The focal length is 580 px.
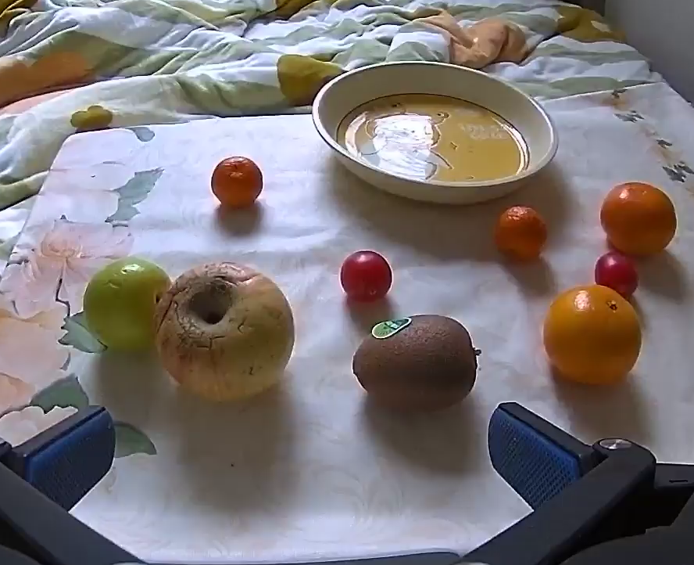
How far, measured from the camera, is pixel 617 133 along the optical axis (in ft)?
1.689

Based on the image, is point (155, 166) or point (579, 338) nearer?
point (579, 338)

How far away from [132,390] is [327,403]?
109 mm

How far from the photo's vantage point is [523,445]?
4.89 inches

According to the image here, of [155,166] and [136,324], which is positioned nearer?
[136,324]

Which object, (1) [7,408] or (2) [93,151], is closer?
(1) [7,408]

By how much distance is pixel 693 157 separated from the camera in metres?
0.492

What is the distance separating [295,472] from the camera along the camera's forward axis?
0.911 feet

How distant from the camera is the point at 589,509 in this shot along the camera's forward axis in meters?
0.074

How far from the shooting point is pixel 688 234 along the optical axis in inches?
16.31

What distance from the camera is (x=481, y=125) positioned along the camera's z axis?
49.4cm

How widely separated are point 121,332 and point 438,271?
200mm

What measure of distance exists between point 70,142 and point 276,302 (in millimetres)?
322

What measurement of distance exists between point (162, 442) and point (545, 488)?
0.738 ft

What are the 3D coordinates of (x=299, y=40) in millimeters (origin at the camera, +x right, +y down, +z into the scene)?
(-87, -475, 1074)

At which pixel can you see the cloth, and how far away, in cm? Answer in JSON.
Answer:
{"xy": [301, 483], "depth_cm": 27.4}

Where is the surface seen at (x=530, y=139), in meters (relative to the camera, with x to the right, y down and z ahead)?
(0.157, -0.120, 0.469)

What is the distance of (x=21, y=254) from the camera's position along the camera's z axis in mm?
372
